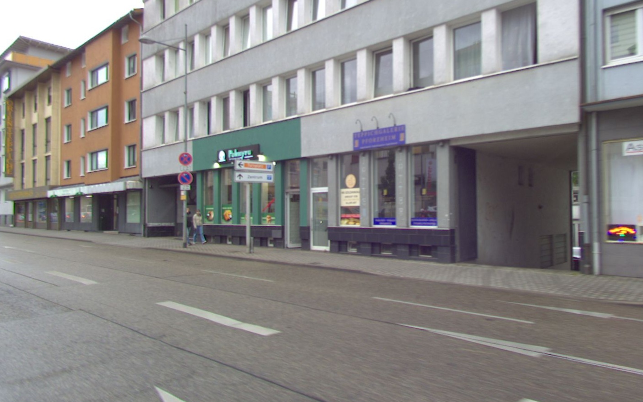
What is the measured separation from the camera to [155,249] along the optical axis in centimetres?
2231

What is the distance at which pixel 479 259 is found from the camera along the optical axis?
47.7 feet

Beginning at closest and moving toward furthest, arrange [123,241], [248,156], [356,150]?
1. [356,150]
2. [248,156]
3. [123,241]

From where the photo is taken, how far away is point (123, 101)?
29866 millimetres

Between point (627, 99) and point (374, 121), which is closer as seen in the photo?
point (627, 99)

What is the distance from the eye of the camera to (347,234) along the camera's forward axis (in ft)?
53.1

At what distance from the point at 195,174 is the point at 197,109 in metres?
3.22

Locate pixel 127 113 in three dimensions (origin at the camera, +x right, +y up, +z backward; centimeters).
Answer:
(-1218, 534, -2982)

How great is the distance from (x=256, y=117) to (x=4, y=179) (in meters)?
38.3

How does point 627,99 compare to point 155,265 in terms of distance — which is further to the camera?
point 155,265

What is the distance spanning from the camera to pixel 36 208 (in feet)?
142

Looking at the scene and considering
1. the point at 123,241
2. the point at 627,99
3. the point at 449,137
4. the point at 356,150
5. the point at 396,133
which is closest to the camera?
the point at 627,99

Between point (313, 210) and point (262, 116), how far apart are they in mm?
5147

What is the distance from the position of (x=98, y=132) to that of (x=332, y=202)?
21.3 metres

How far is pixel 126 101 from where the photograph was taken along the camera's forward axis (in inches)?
1160

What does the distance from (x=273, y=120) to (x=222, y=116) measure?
449 centimetres

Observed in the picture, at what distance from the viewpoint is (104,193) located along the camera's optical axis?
29.4m

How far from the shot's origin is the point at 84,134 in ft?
108

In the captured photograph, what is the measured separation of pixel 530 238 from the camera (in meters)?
17.8

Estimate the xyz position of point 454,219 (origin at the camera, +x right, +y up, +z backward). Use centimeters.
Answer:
(403, -54, -1355)

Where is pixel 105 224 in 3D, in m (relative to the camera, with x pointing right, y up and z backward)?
(-14.97, -1.63, -33.13)

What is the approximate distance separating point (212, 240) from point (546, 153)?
1555 centimetres

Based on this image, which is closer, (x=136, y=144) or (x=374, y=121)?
(x=374, y=121)
